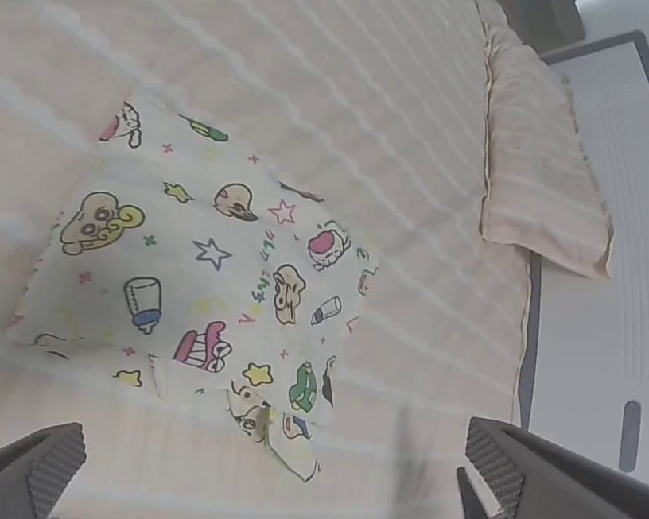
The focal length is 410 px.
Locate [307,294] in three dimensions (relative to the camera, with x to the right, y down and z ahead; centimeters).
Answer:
(-1.5, 3.0, 35.4)

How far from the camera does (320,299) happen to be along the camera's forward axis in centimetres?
36.8

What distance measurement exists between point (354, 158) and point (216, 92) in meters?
0.203

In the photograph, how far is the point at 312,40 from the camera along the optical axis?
0.458 metres

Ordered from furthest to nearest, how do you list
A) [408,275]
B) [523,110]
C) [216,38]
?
1. [523,110]
2. [408,275]
3. [216,38]

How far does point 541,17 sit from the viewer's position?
1.372 m

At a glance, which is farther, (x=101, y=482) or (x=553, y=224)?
(x=553, y=224)

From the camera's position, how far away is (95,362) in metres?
0.247

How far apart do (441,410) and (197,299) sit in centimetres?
50.5

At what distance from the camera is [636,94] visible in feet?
3.509

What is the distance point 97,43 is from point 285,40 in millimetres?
221

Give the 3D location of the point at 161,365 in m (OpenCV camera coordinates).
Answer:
(-0.113, 0.076, 0.272)

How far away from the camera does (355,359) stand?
0.474 meters

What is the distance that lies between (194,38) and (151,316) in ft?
0.825

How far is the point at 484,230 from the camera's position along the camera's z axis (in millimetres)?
815

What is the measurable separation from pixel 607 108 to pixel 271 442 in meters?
1.369

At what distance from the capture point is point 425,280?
0.610 metres

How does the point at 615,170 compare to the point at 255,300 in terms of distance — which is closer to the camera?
the point at 255,300

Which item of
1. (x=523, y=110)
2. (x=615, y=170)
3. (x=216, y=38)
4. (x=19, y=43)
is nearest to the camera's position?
(x=19, y=43)

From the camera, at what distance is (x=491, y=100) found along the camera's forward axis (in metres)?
0.931

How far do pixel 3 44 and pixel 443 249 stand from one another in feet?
2.053

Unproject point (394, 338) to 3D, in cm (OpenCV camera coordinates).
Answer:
(9.1, 10.4, 53.9)

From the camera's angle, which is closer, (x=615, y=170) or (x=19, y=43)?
(x=19, y=43)
